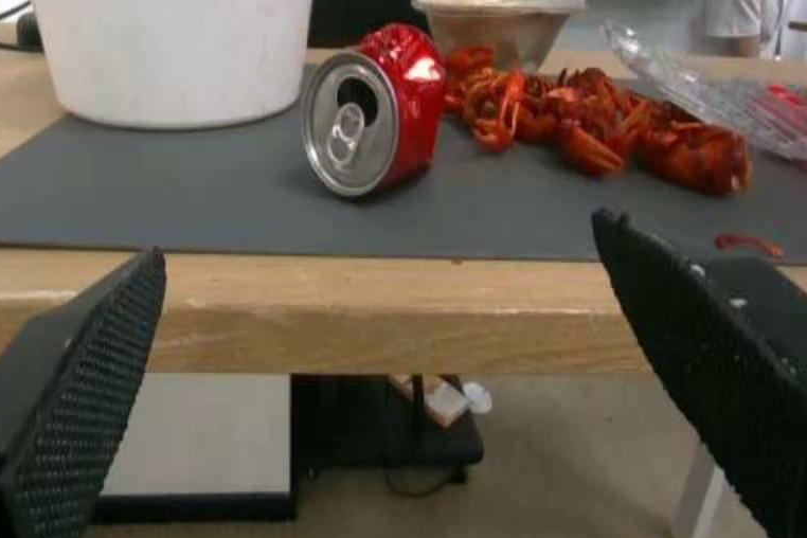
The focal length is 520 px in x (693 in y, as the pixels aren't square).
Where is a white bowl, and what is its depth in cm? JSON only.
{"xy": [168, 34], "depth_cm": 31.6}
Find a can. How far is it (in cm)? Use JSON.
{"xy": [373, 101], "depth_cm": 24.9}
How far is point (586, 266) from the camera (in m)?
0.219
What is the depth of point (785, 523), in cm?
7.2
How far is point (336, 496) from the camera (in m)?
1.125
